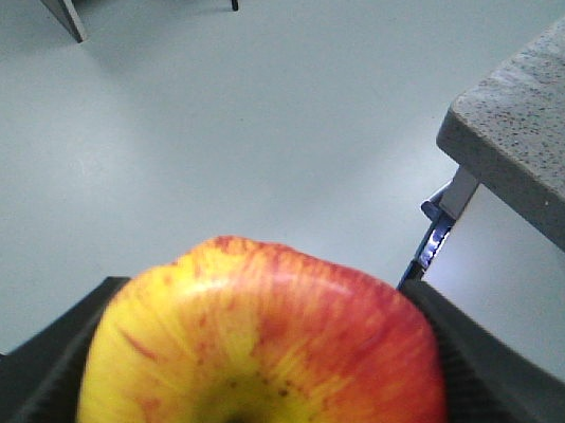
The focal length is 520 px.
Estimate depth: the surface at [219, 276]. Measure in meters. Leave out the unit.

0.09

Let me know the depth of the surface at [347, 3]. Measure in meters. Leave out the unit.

1.61

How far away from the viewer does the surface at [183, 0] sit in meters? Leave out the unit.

1.63

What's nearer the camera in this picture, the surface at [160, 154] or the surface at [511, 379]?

surface at [511, 379]

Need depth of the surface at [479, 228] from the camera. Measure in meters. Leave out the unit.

0.42

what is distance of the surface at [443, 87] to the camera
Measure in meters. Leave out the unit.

1.46

